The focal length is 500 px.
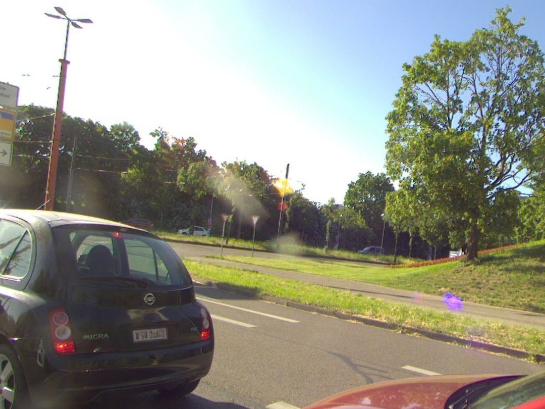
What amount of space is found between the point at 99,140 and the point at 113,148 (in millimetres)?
1892

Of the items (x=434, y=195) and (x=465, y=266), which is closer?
(x=434, y=195)

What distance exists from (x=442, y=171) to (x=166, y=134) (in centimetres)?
6547

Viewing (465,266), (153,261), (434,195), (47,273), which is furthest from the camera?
(465,266)

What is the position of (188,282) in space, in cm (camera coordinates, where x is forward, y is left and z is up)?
(451, 73, -67)

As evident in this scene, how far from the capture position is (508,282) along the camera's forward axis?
18.8m

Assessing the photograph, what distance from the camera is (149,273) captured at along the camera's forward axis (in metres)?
4.14

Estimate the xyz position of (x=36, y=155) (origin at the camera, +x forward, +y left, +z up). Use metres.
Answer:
(69.50, 29.57, 5.66)

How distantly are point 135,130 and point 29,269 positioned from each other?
8085 cm

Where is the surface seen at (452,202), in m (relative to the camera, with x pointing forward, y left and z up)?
(20.97, -7.87, 0.12)

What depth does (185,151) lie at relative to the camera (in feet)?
257

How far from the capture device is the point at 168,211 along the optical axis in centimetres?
7729

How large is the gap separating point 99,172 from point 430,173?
187ft

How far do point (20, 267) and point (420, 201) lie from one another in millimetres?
17315

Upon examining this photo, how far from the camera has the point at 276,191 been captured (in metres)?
79.0

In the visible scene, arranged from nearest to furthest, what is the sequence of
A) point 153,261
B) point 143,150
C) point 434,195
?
point 153,261 < point 434,195 < point 143,150

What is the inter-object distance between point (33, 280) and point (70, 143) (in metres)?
67.4

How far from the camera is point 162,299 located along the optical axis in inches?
162

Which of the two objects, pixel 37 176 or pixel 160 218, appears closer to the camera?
pixel 37 176

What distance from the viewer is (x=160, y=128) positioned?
3161 inches

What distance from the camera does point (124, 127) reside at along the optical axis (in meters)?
77.9

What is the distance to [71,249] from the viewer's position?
3.89 m

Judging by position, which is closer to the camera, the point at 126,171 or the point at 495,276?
the point at 495,276
